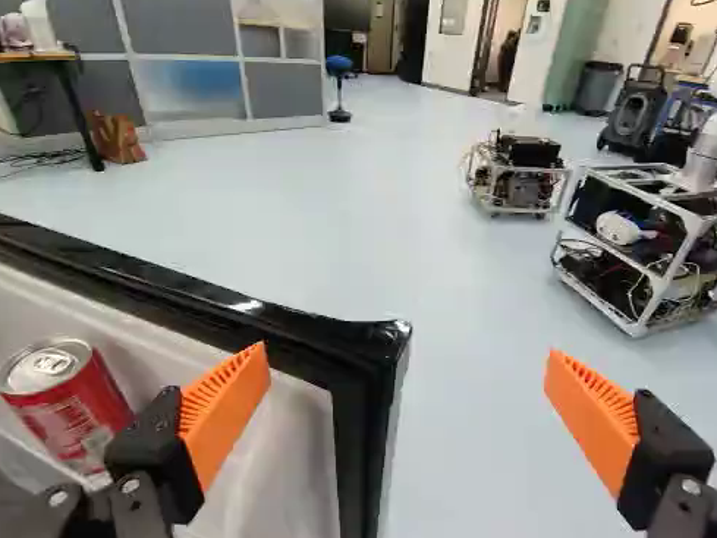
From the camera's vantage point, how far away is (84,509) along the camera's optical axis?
4.35 inches

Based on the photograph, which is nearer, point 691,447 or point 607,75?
point 691,447

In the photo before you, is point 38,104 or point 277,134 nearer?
point 38,104

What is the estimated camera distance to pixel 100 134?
2825 millimetres

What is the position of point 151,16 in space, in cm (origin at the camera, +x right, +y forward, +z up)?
(-157.2, 295.4, 194.2)

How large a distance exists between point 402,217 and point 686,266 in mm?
1469

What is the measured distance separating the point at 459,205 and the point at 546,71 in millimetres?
5453

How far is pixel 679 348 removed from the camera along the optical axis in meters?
1.241

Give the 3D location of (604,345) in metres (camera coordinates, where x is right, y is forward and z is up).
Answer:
(0.988, 1.271, -0.308)

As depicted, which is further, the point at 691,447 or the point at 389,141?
the point at 389,141

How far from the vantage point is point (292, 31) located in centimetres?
359.1

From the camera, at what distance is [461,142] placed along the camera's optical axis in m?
3.938

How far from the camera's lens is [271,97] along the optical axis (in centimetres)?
375.5

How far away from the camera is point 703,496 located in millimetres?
85

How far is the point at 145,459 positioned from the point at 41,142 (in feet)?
12.116

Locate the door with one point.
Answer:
(367, 424)

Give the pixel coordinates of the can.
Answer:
(74, 406)

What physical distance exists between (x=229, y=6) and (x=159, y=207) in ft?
6.931

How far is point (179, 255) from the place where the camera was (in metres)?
1.819
